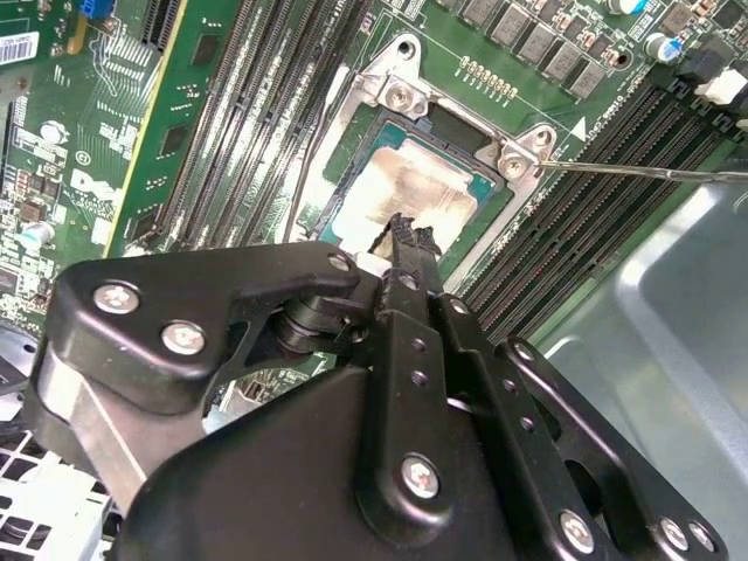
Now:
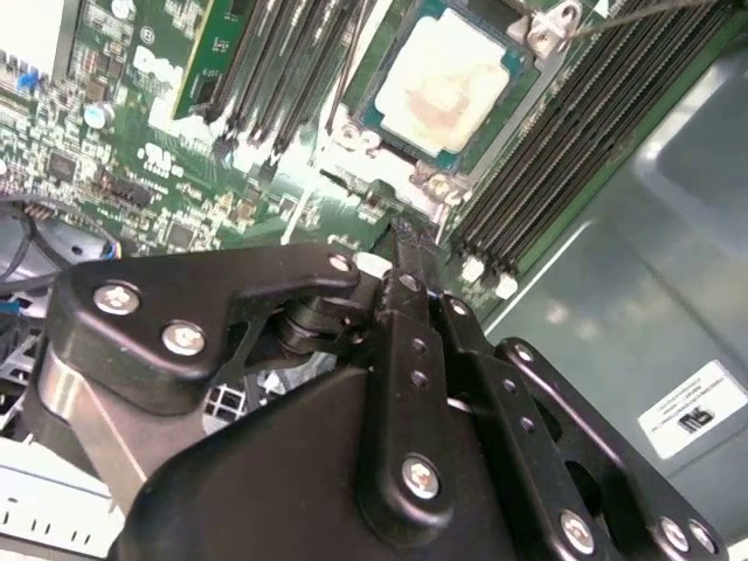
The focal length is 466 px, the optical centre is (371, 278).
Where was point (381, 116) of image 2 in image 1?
[339, 239]
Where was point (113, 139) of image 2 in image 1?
[56, 255]
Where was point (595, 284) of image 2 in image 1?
hidden
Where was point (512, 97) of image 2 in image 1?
[483, 218]
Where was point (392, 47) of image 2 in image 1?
[349, 171]
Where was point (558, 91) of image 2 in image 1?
[533, 211]
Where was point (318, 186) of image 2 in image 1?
hidden
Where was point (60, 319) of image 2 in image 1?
on the gripper
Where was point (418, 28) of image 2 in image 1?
[376, 156]
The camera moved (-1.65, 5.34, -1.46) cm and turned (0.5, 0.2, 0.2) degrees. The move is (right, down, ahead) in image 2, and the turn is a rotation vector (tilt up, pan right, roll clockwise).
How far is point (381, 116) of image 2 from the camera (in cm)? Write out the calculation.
Same point in image 1: (339, 239)
Lens distortion: small
Without the rotation = (339, 239) rotated by (-0.5, -0.2, -0.2) degrees = (337, 243)
Parallax in y = 243 − 116 = 127 px
Pixels from centre = 243 − 278 = -35 px
Depth = (focal length × move down − pixels from centre × move ahead) / parallax = (466 × 5.34 − (-35) × (-1.46)) / 127 = (2488.44 − 51.1) / 127 = 2437.34 / 127 = 19.2 cm
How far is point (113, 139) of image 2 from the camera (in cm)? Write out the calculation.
Same point in image 1: (56, 255)
Lens distortion: small
Without the rotation = (56, 255) rotated by (-0.5, -0.2, -0.2) degrees = (54, 260)
Parallax in y = 260 − 139 = 121 px
Pixels from centre = 260 − 278 = -18 px
Depth = (focal length × move down − pixels from centre × move ahead) / parallax = (466 × 5.34 − (-18) × (-1.46)) / 121 = (2488.44 − 26.28) / 121 = 2462.16 / 121 = 20.3 cm
